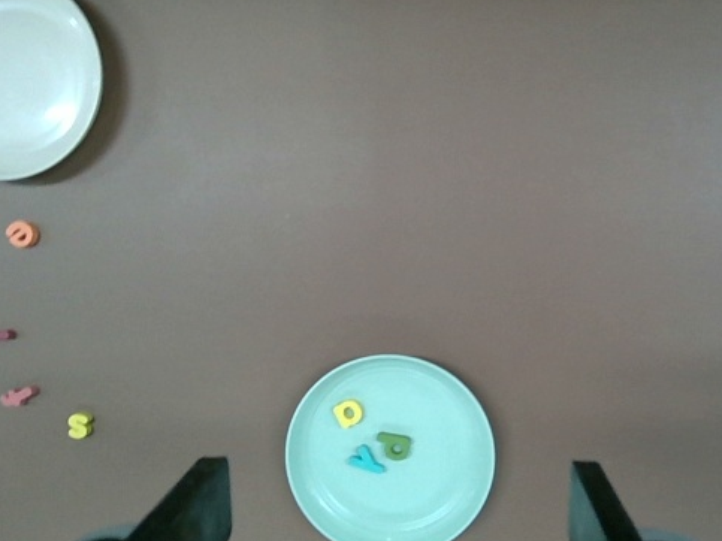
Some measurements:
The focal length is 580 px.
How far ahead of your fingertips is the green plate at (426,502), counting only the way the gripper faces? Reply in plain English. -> The remaining forward travel before the fingers are even with the green plate at (426,502) is 37.7 cm.
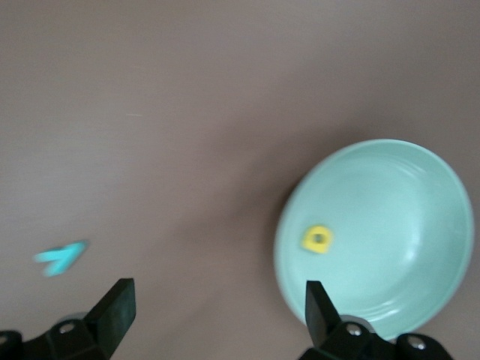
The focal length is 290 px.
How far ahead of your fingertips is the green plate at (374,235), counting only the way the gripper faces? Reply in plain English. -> The remaining forward travel before the fingers are even with the green plate at (374,235) is 12.5 cm.
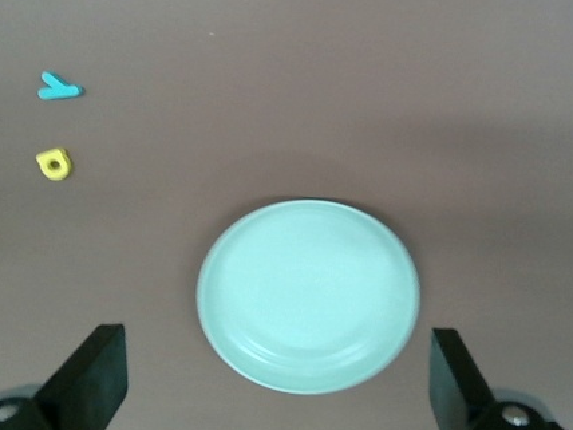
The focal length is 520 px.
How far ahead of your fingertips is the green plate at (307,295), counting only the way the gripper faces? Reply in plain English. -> The remaining forward travel before the fingers are even with the green plate at (307,295) is 31.3 cm.
